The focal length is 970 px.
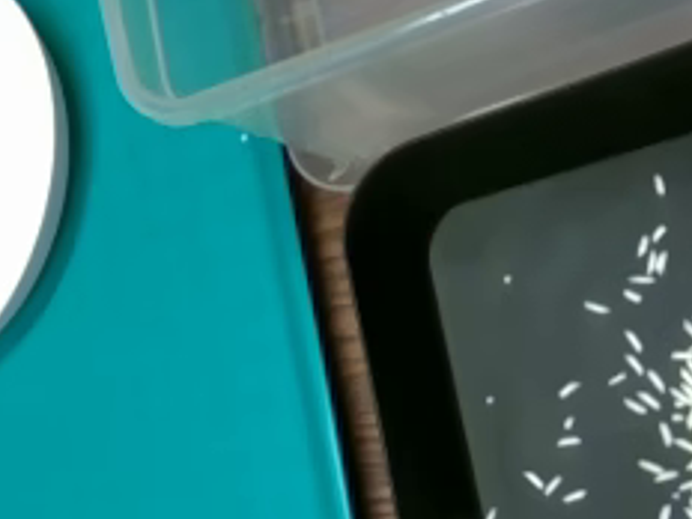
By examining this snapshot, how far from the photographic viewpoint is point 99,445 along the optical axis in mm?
351

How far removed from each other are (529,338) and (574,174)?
0.048 metres

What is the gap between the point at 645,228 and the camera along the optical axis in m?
0.286

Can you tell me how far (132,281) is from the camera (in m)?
0.357

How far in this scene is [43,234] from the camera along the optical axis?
36.1 cm

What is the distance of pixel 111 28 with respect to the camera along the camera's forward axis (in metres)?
0.239

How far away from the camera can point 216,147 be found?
352 mm

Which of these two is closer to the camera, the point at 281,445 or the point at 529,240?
the point at 529,240

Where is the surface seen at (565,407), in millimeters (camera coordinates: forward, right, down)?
(287, 59, 42)

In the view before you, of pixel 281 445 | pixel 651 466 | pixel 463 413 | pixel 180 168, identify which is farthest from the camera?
pixel 180 168

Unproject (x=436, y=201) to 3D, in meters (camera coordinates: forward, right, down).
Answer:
(0.302, 0.025, -0.017)

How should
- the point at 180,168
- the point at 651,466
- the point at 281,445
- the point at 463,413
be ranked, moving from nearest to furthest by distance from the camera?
1. the point at 651,466
2. the point at 463,413
3. the point at 281,445
4. the point at 180,168

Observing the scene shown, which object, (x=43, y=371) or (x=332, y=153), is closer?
(x=332, y=153)

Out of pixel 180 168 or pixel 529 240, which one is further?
pixel 180 168

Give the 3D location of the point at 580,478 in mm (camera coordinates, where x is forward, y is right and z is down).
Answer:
(282, 63, 61)

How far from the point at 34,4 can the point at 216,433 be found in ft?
0.664

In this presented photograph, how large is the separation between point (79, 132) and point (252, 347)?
0.394 feet

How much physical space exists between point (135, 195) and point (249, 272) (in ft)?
0.195

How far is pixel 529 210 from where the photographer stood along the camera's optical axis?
0.300 meters

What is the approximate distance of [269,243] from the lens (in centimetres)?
33.6

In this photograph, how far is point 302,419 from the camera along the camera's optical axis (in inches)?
12.55

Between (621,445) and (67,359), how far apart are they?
199 mm

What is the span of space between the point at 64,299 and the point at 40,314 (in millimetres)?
14
